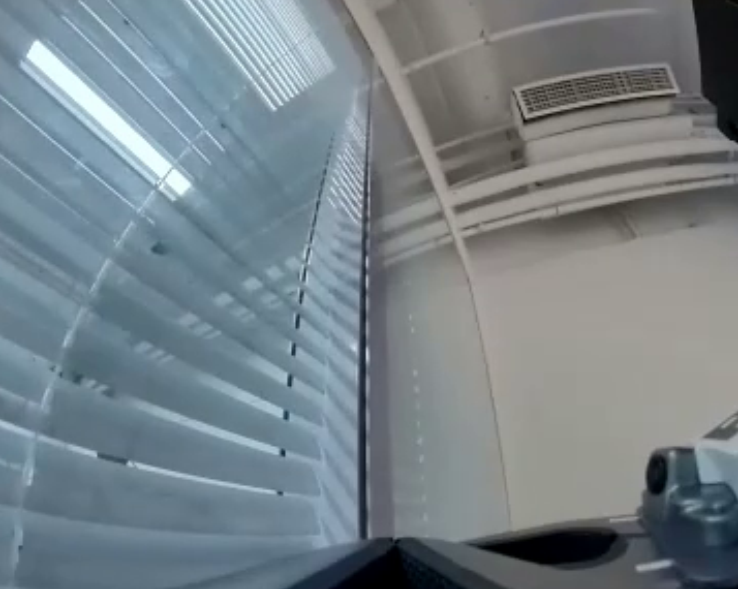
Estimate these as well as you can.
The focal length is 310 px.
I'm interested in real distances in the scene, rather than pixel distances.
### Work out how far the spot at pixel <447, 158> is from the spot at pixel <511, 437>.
5.7 ft.

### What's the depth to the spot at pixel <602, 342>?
4.4 ft.

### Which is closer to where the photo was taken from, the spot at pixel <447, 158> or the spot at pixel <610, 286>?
The spot at pixel <610, 286>.

